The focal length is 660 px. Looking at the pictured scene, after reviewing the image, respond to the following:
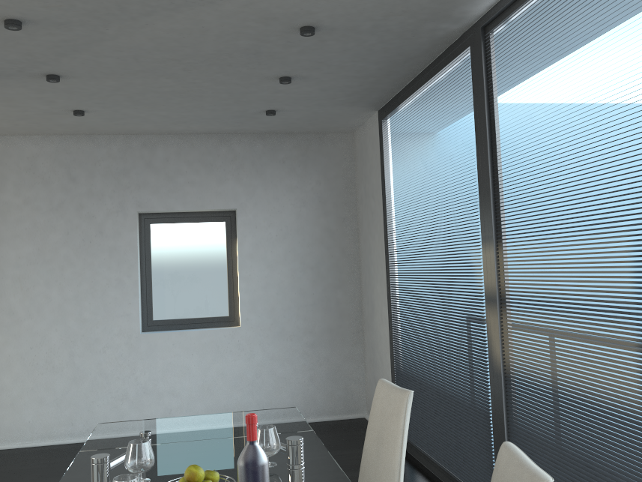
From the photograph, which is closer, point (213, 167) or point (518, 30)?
point (518, 30)

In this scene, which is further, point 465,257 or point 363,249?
point 363,249

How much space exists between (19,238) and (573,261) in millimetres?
4782

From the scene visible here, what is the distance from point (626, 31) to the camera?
237 cm

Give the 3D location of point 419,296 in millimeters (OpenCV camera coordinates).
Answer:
(688, 388, 4668)

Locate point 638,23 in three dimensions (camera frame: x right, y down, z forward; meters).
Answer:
(1.11, -0.76, 2.31)

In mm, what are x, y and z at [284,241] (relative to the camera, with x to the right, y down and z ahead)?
(-345, -1, 6232)

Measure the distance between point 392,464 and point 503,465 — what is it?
0.81 meters

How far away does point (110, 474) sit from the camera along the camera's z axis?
2313mm

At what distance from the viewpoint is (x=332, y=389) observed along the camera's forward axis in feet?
20.5

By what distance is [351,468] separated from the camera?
4700mm

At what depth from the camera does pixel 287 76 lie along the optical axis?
442cm

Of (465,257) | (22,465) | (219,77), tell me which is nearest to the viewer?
(465,257)

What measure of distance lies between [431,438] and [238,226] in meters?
2.68

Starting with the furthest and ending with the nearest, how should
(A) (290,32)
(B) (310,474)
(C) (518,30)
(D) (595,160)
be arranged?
(A) (290,32), (C) (518,30), (D) (595,160), (B) (310,474)

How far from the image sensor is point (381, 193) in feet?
18.1

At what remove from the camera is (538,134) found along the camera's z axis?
9.90 feet

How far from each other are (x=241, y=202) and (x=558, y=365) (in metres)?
3.84

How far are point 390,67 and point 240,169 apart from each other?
228 centimetres

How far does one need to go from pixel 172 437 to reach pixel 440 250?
2157mm

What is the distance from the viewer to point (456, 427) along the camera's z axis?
13.3 feet

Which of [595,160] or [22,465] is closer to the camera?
[595,160]

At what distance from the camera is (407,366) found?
499cm
